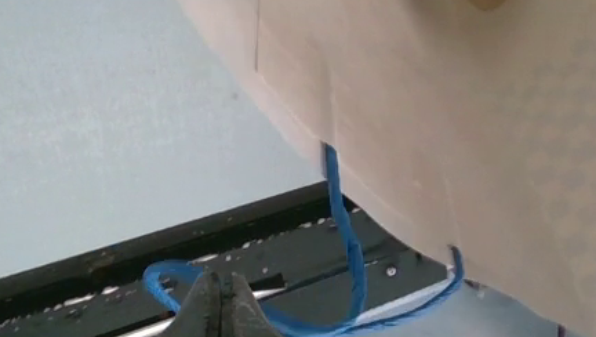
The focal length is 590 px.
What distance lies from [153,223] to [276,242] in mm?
108

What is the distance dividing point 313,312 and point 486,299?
22.8 centimetres

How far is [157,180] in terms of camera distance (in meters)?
0.407

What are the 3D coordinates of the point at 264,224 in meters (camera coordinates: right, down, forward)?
(-0.028, 0.045, 0.471)

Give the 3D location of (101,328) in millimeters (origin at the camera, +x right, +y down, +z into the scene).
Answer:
(-151, 122, 433)

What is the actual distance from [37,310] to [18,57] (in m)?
0.181

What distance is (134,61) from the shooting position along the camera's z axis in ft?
1.194

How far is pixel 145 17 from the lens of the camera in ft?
1.170

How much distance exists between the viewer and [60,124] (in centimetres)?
35.6

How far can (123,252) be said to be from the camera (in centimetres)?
41.7

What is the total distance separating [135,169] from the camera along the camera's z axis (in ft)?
1.295

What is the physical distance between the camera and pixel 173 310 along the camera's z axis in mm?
444

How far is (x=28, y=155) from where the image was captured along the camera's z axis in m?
0.354

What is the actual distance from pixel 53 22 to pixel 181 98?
3.69 inches

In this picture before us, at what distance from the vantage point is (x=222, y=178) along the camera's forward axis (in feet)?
1.418

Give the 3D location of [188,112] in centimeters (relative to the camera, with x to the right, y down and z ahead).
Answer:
(-7.5, -3.7, 39.7)
